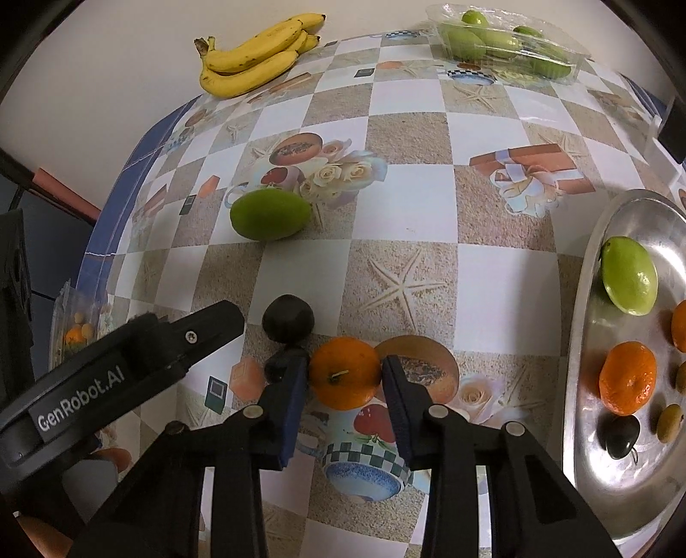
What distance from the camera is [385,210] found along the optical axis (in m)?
0.163

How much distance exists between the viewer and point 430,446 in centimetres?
6.7

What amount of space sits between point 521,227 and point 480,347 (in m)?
0.079

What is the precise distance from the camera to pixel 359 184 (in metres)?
0.175

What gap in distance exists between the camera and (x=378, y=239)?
160 mm

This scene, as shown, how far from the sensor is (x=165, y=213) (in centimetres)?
25.8

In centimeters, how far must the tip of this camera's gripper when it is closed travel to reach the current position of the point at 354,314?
3.5

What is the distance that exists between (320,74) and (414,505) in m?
0.418

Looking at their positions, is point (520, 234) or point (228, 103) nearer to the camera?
point (520, 234)

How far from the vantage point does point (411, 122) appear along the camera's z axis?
17.5 centimetres

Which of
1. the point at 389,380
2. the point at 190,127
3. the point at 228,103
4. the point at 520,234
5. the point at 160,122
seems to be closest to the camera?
the point at 389,380

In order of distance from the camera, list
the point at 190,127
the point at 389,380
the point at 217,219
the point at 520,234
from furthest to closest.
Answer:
the point at 190,127
the point at 217,219
the point at 520,234
the point at 389,380

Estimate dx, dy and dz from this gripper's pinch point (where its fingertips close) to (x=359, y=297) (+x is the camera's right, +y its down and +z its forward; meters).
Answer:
(0.009, -0.035, 0.025)

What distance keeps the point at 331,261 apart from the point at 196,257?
0.444 ft

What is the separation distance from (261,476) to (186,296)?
0.526 feet

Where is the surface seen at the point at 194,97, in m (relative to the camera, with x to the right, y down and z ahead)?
(-0.323, -0.434, 0.386)

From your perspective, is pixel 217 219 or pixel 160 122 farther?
pixel 160 122

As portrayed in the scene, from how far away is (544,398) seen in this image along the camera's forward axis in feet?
0.341

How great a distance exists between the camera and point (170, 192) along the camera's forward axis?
0.883ft

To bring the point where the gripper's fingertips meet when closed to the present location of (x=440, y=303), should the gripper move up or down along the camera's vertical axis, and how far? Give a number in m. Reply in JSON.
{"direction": "up", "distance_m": 0.032}

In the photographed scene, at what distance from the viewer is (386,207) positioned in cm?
16.3

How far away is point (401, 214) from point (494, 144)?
9.8cm

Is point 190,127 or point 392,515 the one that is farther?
point 190,127

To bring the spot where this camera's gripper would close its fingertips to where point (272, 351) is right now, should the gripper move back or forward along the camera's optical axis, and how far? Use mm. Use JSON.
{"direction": "forward", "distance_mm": 34}

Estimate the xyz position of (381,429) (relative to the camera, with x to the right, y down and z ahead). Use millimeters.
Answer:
(22, 73, 129)

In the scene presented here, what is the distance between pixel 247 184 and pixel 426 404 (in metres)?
0.224

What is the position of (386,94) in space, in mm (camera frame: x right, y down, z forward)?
(42, -189, 193)
